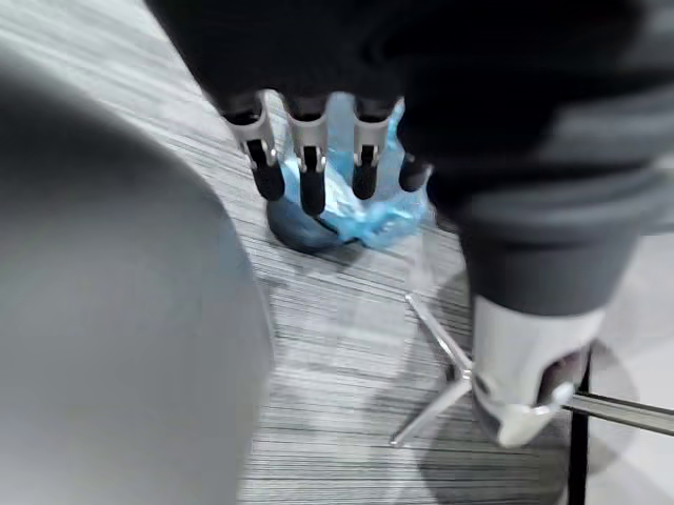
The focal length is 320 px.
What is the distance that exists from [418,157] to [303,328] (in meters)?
0.58

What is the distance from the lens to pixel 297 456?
574 mm

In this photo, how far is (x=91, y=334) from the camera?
0.10 m

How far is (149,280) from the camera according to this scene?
0.13 metres

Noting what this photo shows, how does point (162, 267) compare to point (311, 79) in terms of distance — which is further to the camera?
point (162, 267)

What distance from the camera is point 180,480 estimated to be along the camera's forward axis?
0.12 m

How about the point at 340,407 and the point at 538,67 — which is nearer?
the point at 538,67

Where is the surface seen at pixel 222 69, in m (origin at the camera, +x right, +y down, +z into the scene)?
(-0.028, -0.043, 0.072)

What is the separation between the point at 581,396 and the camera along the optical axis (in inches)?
20.87

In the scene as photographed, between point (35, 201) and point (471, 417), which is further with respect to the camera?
point (471, 417)

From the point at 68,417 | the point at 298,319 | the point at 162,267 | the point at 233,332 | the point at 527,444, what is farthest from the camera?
the point at 527,444

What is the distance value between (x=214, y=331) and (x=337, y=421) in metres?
0.54

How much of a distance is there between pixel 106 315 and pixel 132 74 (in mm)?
603

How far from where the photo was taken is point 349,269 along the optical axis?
671mm

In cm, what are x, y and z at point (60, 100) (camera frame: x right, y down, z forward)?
(-12.1, -6.8, 13.4)

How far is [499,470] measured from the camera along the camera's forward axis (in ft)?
2.55

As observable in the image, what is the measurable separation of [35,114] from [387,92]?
137mm

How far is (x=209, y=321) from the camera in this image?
0.16 m

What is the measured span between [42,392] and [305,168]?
11.9 centimetres

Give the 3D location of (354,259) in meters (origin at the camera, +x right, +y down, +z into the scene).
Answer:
(0.016, -0.005, 0.682)

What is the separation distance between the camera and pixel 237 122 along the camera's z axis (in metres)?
0.12

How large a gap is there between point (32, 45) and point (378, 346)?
77.5cm

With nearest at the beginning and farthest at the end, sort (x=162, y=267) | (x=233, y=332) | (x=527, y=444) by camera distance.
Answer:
1. (x=162, y=267)
2. (x=233, y=332)
3. (x=527, y=444)
